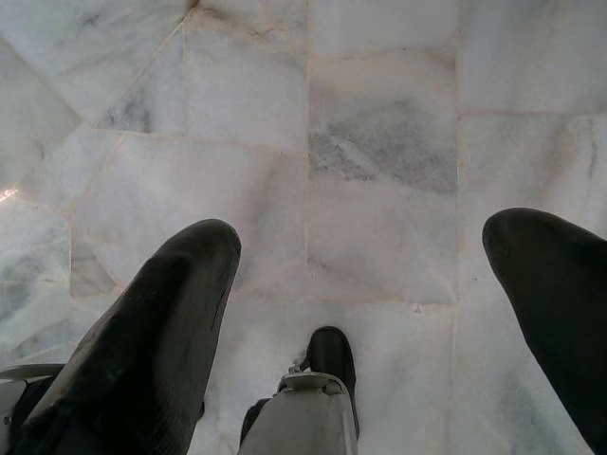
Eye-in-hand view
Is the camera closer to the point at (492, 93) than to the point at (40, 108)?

yes

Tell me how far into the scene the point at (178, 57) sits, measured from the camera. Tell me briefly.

Approximately 69.8cm.

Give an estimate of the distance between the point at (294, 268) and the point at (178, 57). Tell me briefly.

That's roughly 44.1cm.

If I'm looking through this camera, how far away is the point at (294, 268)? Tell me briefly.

Estimated at 64.9cm.

